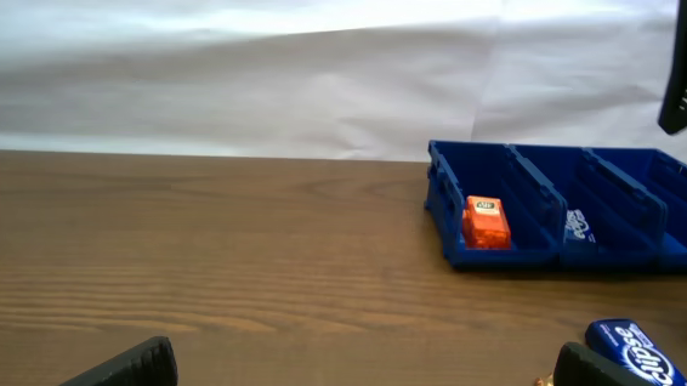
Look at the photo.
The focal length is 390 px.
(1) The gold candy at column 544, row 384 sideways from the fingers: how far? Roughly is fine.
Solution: Right 5 inches
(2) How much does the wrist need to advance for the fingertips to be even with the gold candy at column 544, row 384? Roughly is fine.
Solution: 6 inches
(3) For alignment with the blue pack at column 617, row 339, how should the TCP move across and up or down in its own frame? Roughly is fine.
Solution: Right 7 inches and down 6 inches
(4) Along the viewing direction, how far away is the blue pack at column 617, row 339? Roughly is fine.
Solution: 12 inches
